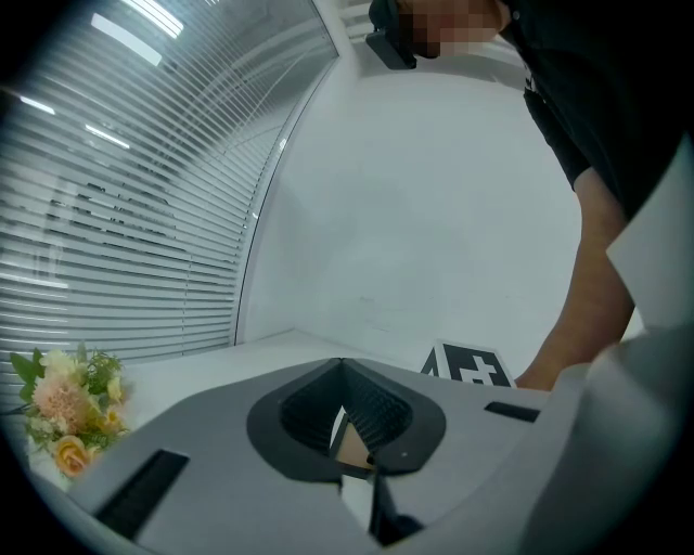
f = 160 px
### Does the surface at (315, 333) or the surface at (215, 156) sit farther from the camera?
The surface at (315, 333).

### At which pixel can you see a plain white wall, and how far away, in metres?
(434, 217), 0.623 m

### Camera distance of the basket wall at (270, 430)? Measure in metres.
No basket wall visible.

